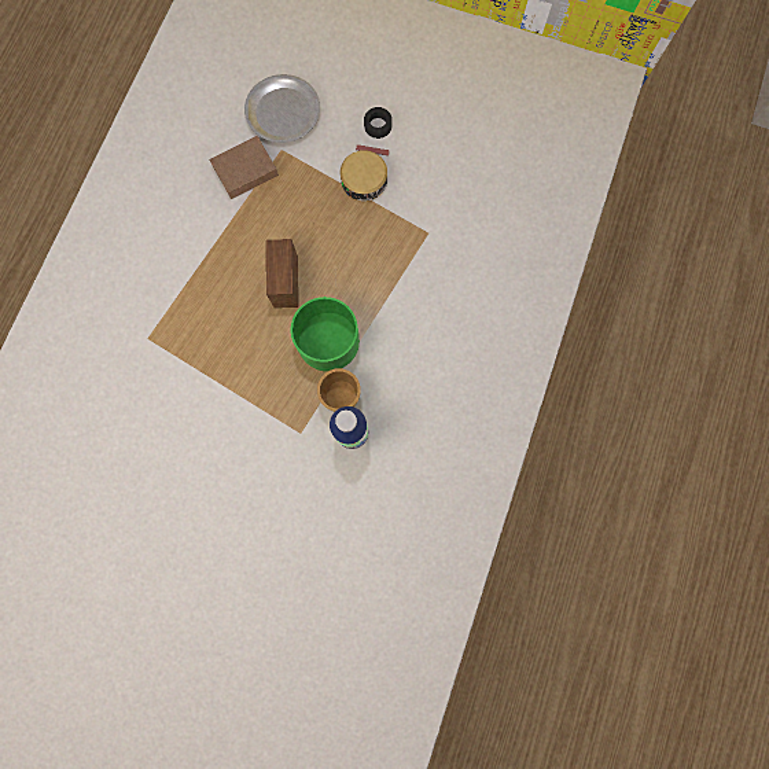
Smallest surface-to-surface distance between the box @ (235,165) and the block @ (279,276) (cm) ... 13.7
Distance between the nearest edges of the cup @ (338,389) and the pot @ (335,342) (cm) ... 1.0
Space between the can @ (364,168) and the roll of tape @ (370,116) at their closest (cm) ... 4.7
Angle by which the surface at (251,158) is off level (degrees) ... 0
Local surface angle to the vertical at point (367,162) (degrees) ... 90
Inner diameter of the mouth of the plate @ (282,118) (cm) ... 13.3
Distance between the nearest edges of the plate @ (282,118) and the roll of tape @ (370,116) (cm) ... 8.3
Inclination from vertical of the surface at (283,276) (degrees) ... 90
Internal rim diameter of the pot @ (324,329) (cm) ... 10.2
